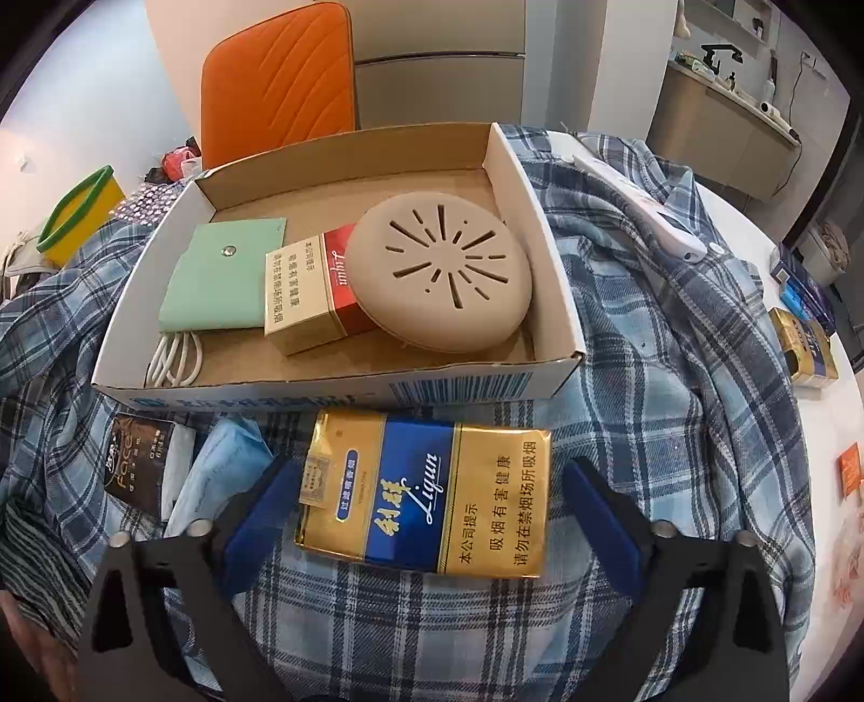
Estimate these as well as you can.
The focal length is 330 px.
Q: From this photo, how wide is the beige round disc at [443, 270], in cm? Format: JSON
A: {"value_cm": 7.8}
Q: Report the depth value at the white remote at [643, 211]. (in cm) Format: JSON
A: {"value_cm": 15.2}
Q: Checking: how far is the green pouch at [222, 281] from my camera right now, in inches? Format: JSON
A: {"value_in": 6.1}
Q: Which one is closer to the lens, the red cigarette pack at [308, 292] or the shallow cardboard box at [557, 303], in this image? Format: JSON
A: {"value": "shallow cardboard box"}
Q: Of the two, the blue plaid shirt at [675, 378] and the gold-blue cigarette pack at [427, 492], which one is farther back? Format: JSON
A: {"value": "blue plaid shirt"}
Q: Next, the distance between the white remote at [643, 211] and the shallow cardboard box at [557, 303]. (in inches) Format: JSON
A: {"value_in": 4.3}
